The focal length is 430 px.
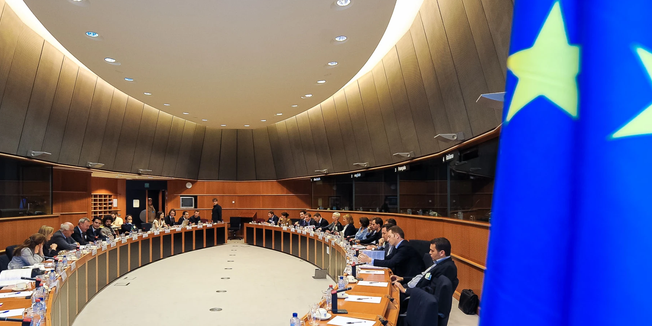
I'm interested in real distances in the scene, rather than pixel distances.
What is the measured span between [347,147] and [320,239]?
338 centimetres

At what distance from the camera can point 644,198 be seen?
1.68ft

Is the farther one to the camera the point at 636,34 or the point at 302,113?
the point at 302,113

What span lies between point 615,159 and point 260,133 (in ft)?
54.1

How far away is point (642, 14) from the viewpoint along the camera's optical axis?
535mm

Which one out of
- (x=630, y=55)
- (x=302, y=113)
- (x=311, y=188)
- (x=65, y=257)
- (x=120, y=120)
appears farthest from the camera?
(x=311, y=188)

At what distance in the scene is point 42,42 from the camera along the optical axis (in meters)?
7.71

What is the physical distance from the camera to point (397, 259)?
638cm

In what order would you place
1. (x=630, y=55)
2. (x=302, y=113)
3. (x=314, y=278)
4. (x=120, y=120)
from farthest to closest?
(x=302, y=113), (x=120, y=120), (x=314, y=278), (x=630, y=55)

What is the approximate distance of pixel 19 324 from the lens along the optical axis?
3157 mm

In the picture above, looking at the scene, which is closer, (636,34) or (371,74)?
(636,34)

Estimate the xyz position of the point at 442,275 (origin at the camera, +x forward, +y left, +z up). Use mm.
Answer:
(4553, -1159, -1158)

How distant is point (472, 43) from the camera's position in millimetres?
5826

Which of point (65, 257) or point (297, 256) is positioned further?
point (297, 256)

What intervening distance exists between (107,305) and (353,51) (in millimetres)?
5518

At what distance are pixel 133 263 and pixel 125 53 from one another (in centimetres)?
553

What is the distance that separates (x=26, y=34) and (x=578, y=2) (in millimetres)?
8950

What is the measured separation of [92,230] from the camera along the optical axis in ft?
29.5

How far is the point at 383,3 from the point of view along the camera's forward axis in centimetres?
491

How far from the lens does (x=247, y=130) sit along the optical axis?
1692 cm

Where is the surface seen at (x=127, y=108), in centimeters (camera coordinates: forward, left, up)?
(1162, 570, 157)

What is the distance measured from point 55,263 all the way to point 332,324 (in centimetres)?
451

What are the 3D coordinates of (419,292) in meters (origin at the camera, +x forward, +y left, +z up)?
(3.80, -0.78, -1.12)
